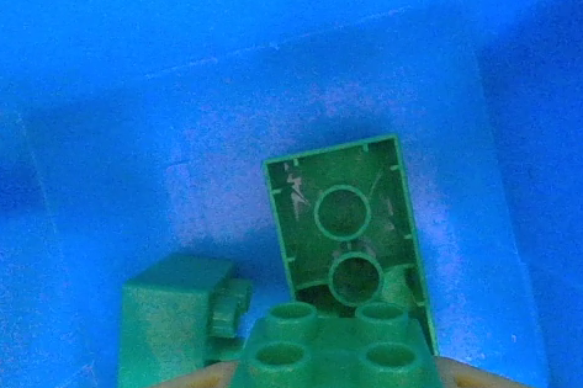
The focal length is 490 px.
> Spatially speaking, is the green lego seen at <184, 306> on the right-hand side of the gripper?
[A] Yes
[B] No
[B]
> Is the green lego seen at <184, 306> to the right of the green brick seen at <339, 198> or to the left of it, in the image?
[A] right
[B] left
[B]
> In the camera frame, which vertical direction should the end effector take to move toward the green brick seen at <339, 198>: up or down?
[A] up
[B] down
[A]
> I need the image direction: is the green brick seen at <339, 198> up or down from the green lego seen at <184, 306> in this shot?
[A] down
[B] up
[B]
